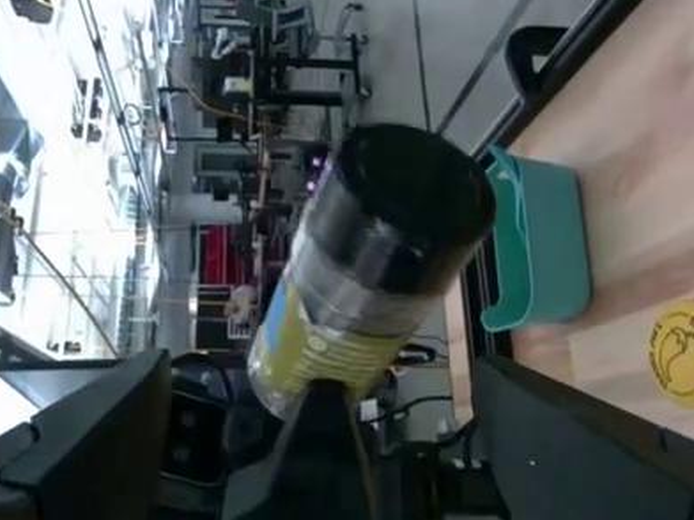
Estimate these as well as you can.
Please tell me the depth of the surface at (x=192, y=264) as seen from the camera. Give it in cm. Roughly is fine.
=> 457
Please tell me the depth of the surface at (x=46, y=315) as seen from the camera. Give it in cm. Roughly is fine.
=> 392
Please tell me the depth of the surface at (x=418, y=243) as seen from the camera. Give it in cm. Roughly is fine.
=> 13
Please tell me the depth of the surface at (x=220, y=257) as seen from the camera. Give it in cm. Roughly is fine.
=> 464
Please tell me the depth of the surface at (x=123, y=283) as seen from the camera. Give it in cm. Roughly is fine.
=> 437
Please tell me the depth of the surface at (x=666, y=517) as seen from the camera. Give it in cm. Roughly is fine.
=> 6
